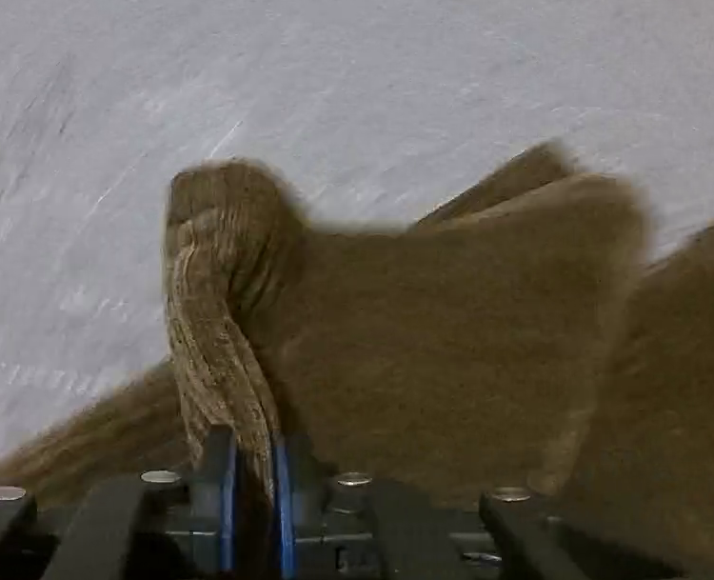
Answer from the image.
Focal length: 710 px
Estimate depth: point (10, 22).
41.5 cm

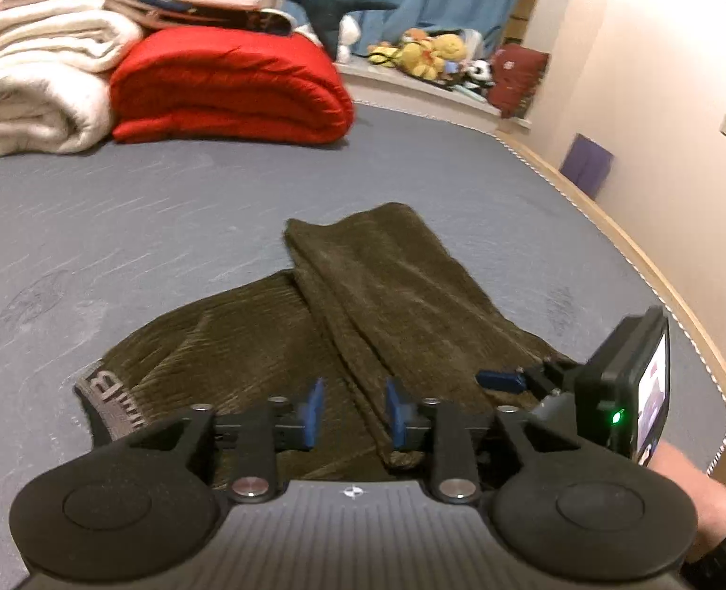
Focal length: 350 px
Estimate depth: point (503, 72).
132.3 cm

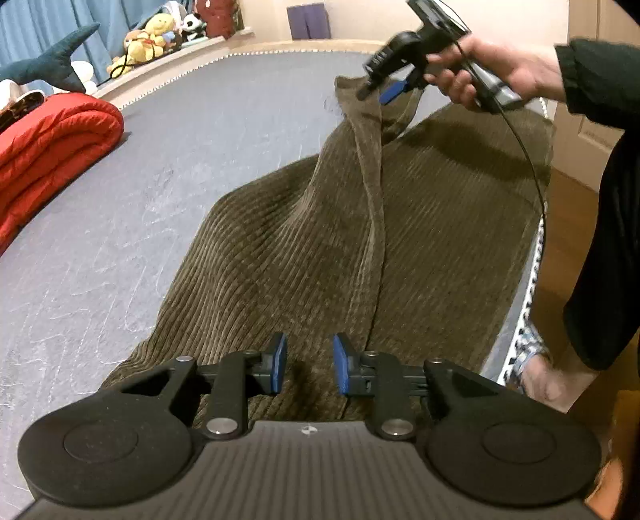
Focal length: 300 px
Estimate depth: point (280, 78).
78.7 cm

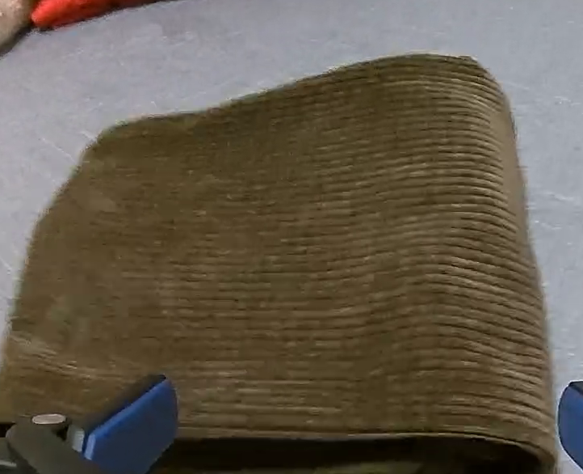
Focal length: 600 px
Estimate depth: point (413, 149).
28.2 cm

